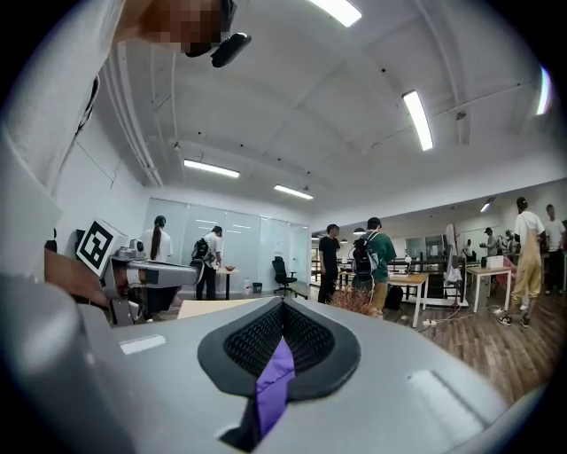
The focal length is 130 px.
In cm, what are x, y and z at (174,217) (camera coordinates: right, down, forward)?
(-281.9, -32.4, 291.3)

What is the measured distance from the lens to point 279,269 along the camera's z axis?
4.011 meters

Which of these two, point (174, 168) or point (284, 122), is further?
point (174, 168)

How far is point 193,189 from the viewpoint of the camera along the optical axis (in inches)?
127.99

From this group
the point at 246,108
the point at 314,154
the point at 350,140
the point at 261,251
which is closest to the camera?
the point at 246,108

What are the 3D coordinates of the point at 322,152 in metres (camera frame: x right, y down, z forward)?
(0.980, -1.997, 3.078)

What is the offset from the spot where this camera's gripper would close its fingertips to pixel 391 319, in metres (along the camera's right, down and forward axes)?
(1.889, 1.516, 1.601)

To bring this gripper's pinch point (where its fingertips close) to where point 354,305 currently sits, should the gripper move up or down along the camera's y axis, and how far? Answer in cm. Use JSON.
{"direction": "down", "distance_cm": 25.8}

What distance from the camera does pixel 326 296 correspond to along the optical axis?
226.2 centimetres

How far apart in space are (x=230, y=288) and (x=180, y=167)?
3.745m

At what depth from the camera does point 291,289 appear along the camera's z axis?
149.56 inches

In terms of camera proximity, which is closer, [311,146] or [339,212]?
[311,146]

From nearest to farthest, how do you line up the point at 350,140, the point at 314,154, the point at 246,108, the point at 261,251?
the point at 246,108 → the point at 350,140 → the point at 314,154 → the point at 261,251

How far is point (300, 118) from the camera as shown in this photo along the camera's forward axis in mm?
2191

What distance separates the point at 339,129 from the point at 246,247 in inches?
150.63

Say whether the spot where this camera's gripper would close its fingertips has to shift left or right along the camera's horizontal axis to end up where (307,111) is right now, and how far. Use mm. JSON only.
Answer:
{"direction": "right", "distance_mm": 464}

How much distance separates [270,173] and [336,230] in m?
2.597

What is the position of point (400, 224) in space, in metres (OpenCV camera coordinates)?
(5.142, -0.236, 4.785)

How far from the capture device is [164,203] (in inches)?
109.95

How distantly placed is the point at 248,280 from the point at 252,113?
4094 millimetres

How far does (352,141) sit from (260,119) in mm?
2090

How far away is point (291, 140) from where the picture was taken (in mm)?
2778

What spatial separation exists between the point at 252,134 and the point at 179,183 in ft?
7.788

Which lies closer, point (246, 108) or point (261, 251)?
point (246, 108)

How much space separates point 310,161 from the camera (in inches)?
136.78

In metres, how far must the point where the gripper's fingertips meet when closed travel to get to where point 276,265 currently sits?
4.055

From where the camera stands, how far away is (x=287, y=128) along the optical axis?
2.440 m
